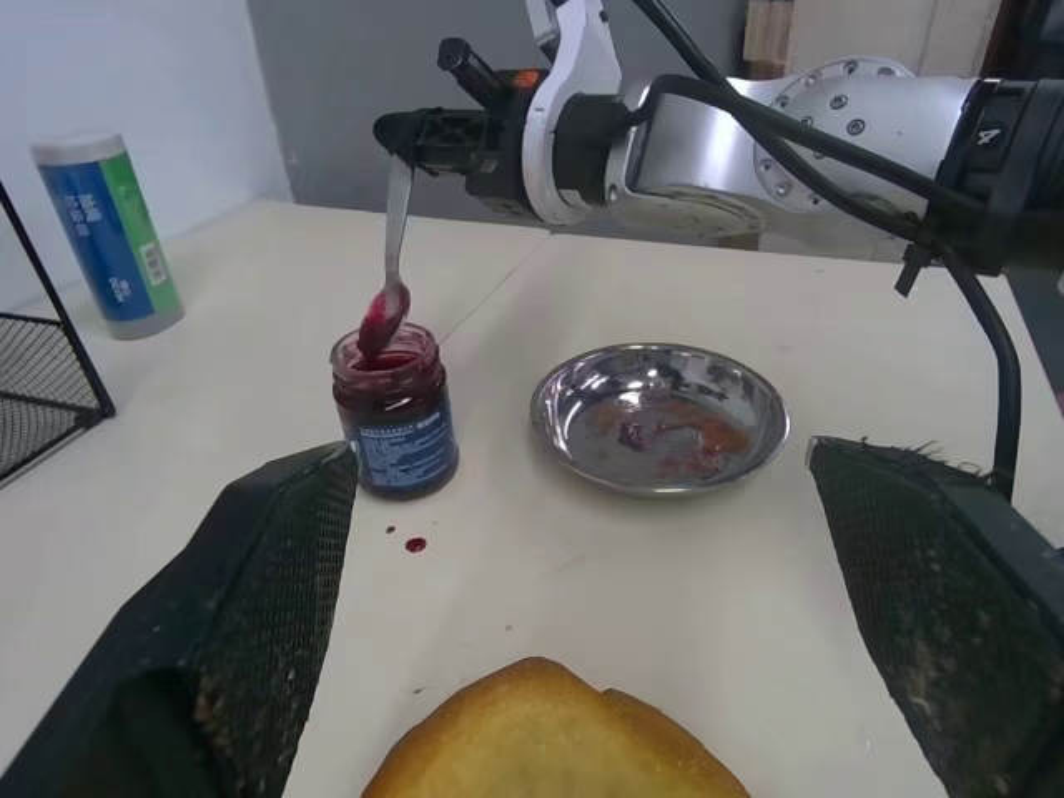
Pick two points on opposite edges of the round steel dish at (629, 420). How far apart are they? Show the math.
Real size: about 13.7 cm
Endpoints: (532, 420), (788, 420)
Size in the image = 788 - 532 = 256 px
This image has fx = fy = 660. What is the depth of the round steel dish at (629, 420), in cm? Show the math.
Distance = focal length * real size / size in the image = 660 * 13.7 / 256 = 35.3 cm
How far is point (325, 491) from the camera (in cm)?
8.6
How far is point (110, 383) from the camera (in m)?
0.452
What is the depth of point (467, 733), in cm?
22.1
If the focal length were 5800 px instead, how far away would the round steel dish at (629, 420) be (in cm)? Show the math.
Distance = focal length * real size / size in the image = 5800 * 13.7 / 256 = 310.4 cm
